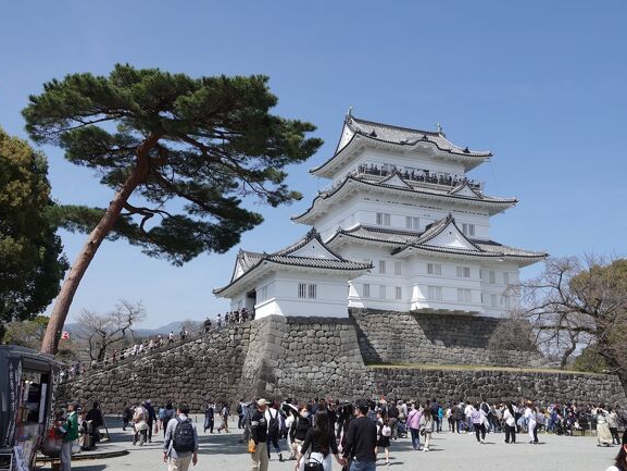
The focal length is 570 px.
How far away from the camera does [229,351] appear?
29847mm

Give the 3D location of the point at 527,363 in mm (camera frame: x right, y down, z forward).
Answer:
(13949, 8356, 37260)

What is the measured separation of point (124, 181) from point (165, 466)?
37.2ft

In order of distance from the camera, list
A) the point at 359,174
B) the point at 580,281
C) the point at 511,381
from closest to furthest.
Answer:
the point at 580,281 → the point at 511,381 → the point at 359,174

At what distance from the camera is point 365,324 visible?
115 feet

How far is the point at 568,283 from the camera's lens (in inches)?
1115

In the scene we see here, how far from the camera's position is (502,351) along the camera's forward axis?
36885 mm

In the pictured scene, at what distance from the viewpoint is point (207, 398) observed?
28.8 metres

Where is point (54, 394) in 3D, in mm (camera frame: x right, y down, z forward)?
(-5946, 3648, 12949)

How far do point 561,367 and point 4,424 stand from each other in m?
34.2

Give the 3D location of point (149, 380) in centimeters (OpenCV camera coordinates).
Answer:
(-804, 708, 2769)

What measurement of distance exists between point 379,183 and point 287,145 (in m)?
21.2

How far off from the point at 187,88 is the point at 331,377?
1720 cm

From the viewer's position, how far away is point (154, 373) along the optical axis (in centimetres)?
2788

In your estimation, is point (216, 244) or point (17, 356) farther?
point (216, 244)

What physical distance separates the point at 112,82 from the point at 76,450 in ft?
34.7

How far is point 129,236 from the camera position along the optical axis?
69.0 feet

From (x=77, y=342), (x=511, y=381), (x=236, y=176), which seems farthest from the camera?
(x=77, y=342)

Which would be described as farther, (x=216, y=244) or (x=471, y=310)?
(x=471, y=310)

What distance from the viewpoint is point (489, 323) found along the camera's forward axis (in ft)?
125

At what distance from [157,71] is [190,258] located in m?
7.39

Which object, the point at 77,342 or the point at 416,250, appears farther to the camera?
the point at 77,342

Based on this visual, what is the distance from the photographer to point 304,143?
18982 mm
